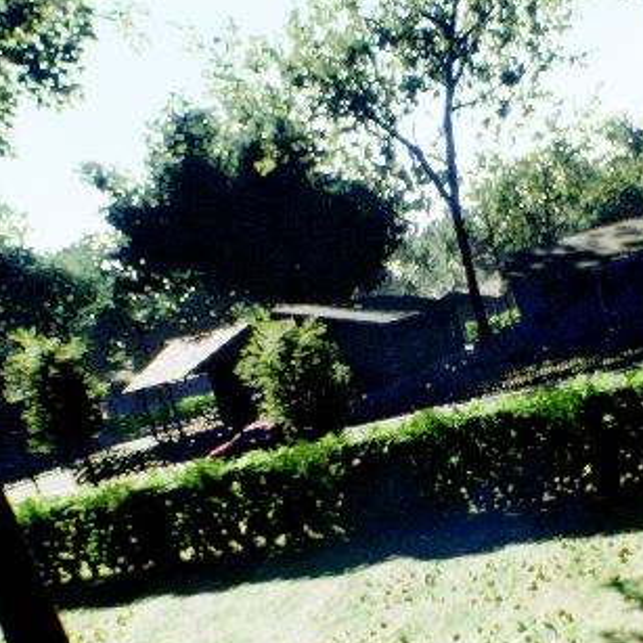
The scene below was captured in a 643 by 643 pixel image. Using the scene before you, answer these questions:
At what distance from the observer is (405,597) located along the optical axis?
9.85 meters

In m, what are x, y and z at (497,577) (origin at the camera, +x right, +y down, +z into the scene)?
(2.72, 3.97, 9.68)

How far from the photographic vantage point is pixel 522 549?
10458 mm

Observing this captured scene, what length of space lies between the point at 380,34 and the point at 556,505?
36769 mm

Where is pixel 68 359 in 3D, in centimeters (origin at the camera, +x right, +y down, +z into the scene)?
(-1237, 220, 3628)

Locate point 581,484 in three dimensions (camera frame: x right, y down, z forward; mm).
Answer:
(5200, 3255, 12501)

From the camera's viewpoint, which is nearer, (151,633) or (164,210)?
(151,633)

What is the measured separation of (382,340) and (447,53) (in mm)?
20591

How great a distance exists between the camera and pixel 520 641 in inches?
296

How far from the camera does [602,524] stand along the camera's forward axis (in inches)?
412

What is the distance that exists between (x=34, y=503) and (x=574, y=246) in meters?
34.3

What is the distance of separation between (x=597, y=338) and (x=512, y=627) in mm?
37881

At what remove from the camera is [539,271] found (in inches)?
1560

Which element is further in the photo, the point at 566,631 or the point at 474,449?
the point at 474,449

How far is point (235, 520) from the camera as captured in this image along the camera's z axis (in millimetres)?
14915

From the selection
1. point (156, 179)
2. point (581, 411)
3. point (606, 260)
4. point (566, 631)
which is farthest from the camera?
point (156, 179)

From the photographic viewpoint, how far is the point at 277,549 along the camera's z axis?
49.0ft

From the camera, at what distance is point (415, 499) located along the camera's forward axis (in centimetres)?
1299

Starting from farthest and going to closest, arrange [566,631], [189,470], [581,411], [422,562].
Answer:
[189,470] > [581,411] > [422,562] > [566,631]

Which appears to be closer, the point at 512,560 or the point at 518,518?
the point at 512,560

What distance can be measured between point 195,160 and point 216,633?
5006cm

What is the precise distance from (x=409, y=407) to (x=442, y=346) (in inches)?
594

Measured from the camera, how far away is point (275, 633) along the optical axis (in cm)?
1022
